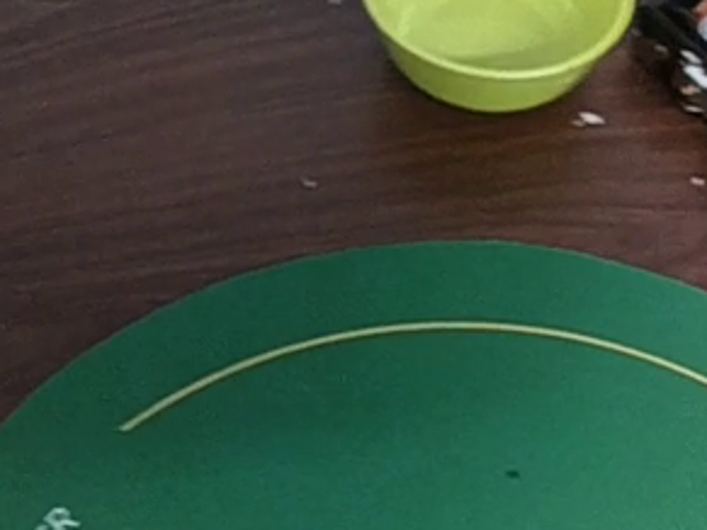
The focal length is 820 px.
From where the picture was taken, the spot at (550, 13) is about 35.7 centimeters away.
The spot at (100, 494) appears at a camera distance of 28.8 centimeters.
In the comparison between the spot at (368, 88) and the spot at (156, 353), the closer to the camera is the spot at (156, 353).
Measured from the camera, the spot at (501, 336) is 30.4 centimeters away.
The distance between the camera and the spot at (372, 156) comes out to 34.6 centimeters.
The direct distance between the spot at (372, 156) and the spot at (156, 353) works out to 12.2 centimeters.
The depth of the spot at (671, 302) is 30.5 centimeters.
